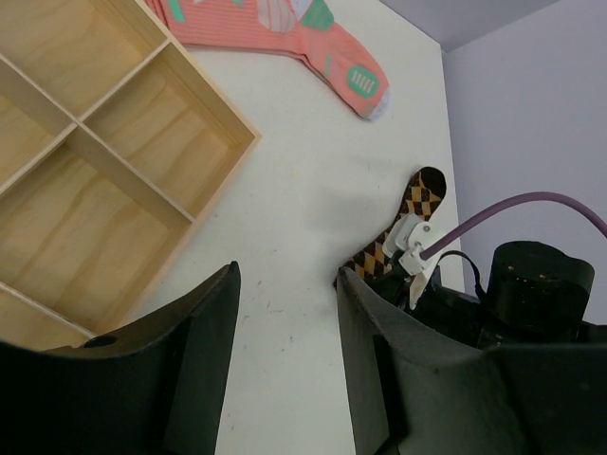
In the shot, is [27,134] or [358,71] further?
[358,71]

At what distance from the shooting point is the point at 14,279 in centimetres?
25.5

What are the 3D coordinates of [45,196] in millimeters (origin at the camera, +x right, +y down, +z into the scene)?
(-190, -25, 272)

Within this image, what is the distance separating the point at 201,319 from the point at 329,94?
0.47 metres

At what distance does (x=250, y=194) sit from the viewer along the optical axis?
0.41 metres

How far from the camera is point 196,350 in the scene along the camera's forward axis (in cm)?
9.1

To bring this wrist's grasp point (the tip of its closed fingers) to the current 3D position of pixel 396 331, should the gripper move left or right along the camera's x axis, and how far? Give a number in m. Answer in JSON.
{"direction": "right", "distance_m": 0.027}

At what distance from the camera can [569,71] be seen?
64.5 centimetres

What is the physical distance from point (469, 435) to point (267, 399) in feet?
1.29

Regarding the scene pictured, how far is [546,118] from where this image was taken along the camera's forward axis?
26.40 inches

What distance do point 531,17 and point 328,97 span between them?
1.587 ft

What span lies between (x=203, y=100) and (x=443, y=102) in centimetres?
57.3

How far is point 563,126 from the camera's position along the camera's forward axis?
2.137 ft

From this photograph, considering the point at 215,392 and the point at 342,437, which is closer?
the point at 215,392

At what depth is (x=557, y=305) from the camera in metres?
0.28

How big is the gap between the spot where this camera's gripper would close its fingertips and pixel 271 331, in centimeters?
27.6

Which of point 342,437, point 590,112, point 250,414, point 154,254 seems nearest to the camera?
point 154,254

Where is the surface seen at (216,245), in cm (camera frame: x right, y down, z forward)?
(-8.5, 1.6, 37.1)

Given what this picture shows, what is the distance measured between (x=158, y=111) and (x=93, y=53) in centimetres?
6.6

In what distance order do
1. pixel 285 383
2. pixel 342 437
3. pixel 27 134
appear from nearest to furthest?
pixel 27 134
pixel 285 383
pixel 342 437

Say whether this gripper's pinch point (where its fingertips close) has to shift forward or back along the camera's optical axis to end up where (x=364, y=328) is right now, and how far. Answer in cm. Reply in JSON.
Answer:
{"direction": "back", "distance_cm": 6.1}

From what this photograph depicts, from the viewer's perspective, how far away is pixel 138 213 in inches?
12.52

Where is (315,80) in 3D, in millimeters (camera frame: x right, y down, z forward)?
(18, -200, 493)

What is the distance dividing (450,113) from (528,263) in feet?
1.97

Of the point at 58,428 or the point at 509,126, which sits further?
the point at 509,126

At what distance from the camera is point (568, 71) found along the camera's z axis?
64.7 cm

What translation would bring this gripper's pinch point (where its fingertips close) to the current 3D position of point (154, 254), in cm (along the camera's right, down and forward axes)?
(-12.2, 0.4, 17.0)
